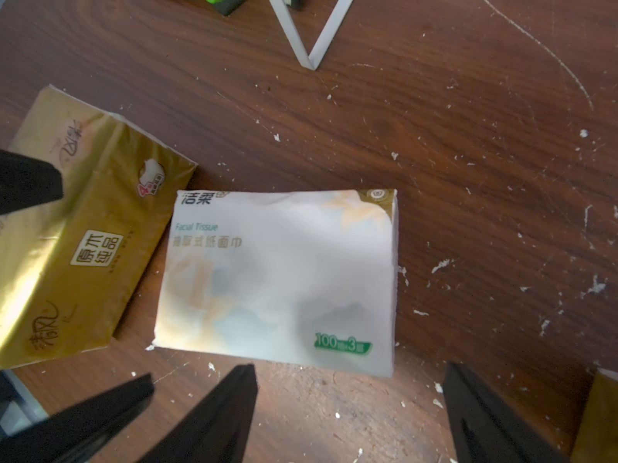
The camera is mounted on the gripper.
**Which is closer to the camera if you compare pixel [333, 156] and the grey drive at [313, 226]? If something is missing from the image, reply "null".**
null

**So how far away from us is the white tissue box at [278, 280] in this picture? [cm] Roughly is fine. Digits only. If something is missing from the image, reply "null".**
14

